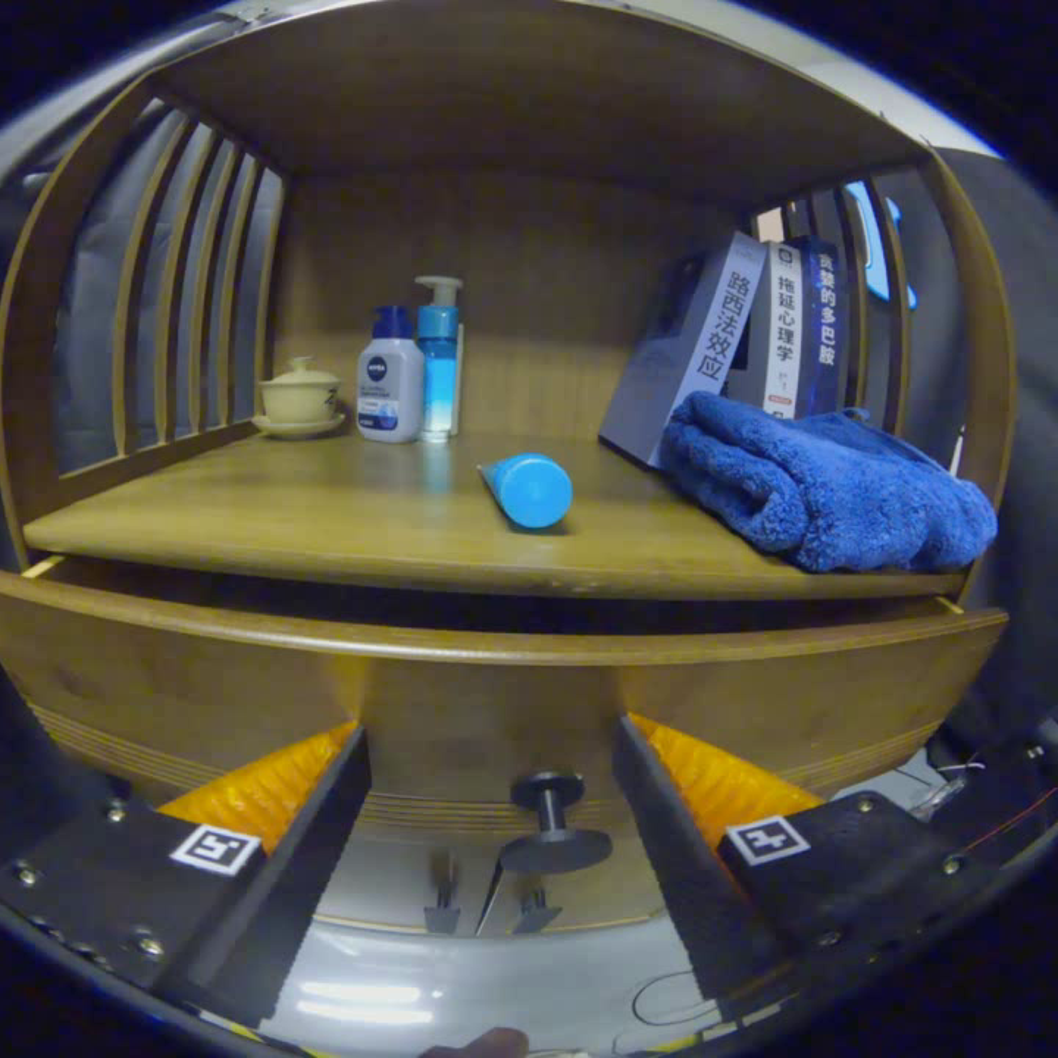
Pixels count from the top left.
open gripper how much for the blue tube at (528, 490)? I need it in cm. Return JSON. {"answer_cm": 3.4}
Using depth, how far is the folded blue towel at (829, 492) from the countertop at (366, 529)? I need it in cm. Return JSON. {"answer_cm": 19.9}
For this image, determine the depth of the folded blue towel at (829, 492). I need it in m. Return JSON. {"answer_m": 0.165}
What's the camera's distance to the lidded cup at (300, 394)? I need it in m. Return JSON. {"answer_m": 0.383}
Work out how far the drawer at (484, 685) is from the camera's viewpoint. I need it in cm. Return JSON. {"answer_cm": 13.7}
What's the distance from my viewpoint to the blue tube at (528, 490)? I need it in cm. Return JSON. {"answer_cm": 20.5}
